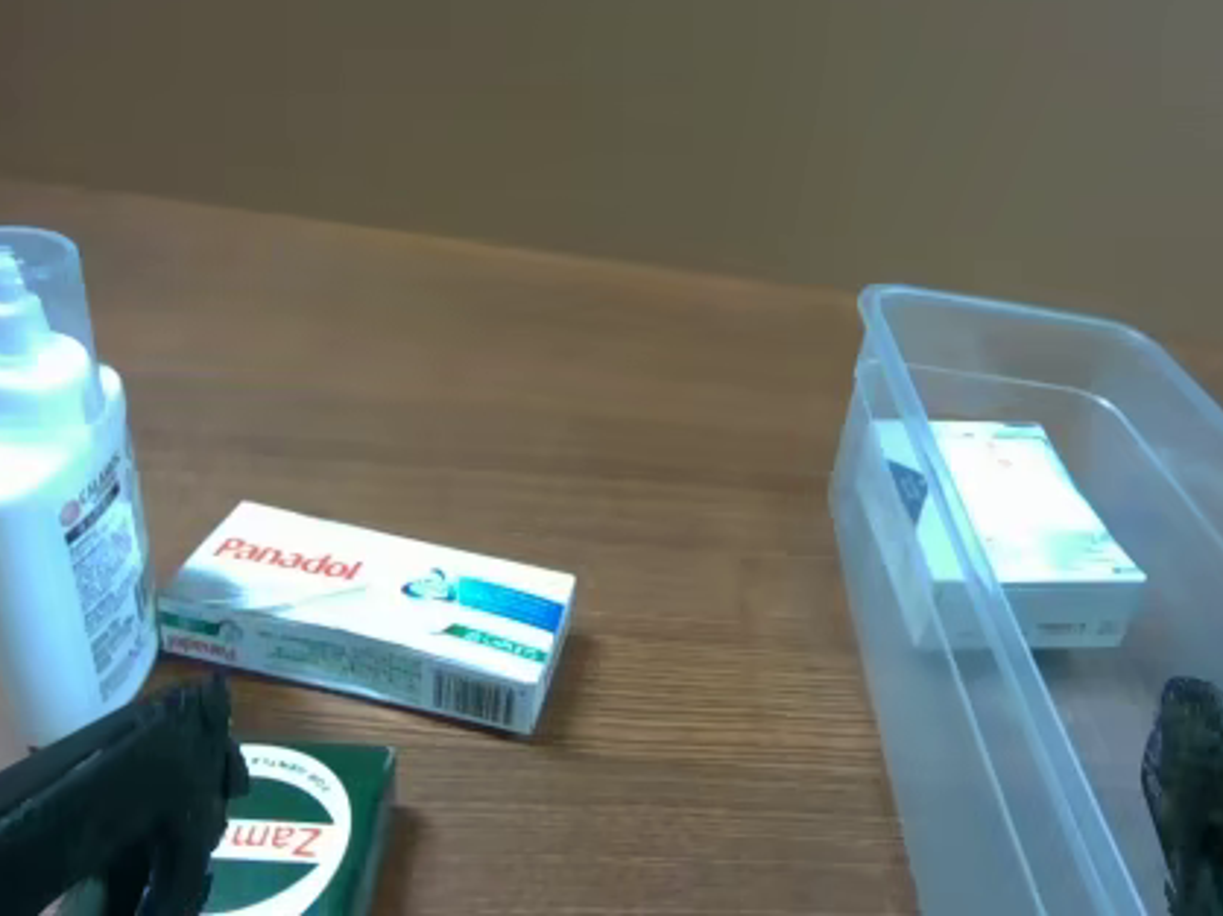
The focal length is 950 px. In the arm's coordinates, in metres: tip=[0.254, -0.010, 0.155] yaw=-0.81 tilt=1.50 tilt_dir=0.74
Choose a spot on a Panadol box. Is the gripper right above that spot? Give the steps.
Panadol box: pixel (373, 616)
Going straight down, the gripper lands: below the picture
Error right in the picture ≈ -0.072 m
Error up in the picture ≈ 0.148 m
Picture right, in the arm's axes = (cos(yaw), sin(yaw)) = (cos(-0.81), sin(-0.81)) = (0.689, -0.724)
Picture up, in the arm's axes = (-sin(yaw), cos(yaw)) = (0.724, 0.689)
Move = error right × picture right + error up × picture up = -0.072 × (0.689, -0.724) + 0.148 × (0.724, 0.689) = (0.058, 0.154) m
New position = tip + move = (0.254, -0.010) + (0.058, 0.154) = (0.312, 0.144) m
Distance to move = √(0.058² + 0.154²) = 0.165 m
Lined up (within 0.02 m)? 0.165 ≥ 0.02, so no
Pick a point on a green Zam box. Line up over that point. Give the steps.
Green Zam box: pixel (296, 823)
Going straight down, the gripper lands: below the picture
Error right in the picture ≈ -0.070 m
Error up in the picture ≈ 0.079 m
Picture right, in the arm's axes = (cos(yaw), sin(yaw)) = (cos(-0.81), sin(-0.81)) = (0.689, -0.724)
Picture up, in the arm's axes = (-sin(yaw), cos(yaw)) = (0.724, 0.689)
Move = error right × picture right + error up × picture up = -0.070 × (0.689, -0.724) + 0.079 × (0.724, 0.689) = (0.009, 0.105) m
New position = tip + move = (0.254, -0.010) + (0.009, 0.105) = (0.263, 0.095) m
Distance to move = √(0.009² + 0.105²) = 0.105 m
Lined up to begin with (within 0.02 m)? 0.105 ≥ 0.02, so no
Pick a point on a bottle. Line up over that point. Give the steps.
Bottle: pixel (33, 522)
Going straight down, the gripper lands: below the picture
Error right in the picture ≈ -0.141 m
Error up in the picture ≈ 0.111 m
Picture right, in the arm's axes = (cos(yaw), sin(yaw)) = (cos(-0.81), sin(-0.81)) = (0.689, -0.724)
Picture up, in the arm's axes = (-sin(yaw), cos(yaw)) = (0.724, 0.689)
Move = error right × picture right + error up × picture up = -0.141 × (0.689, -0.724) + 0.111 × (0.724, 0.689) = (-0.017, 0.179) m
New position = tip + move = (0.254, -0.010) + (-0.017, 0.179) = (0.237, 0.169) m
Distance to move = √((-0.017)² + 0.179²) = 0.180 m
Lined up to begin with (within 0.02 m)? 0.180 ≥ 0.02, so no
